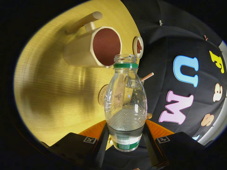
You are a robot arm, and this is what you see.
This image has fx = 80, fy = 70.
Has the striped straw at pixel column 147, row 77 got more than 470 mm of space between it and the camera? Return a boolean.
false
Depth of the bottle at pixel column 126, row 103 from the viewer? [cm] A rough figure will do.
9 cm
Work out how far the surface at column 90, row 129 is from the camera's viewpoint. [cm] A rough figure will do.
10 cm
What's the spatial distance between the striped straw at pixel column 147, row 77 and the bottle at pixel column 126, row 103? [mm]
285 mm
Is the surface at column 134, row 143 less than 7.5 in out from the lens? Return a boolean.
true
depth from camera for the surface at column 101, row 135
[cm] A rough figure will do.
8 cm
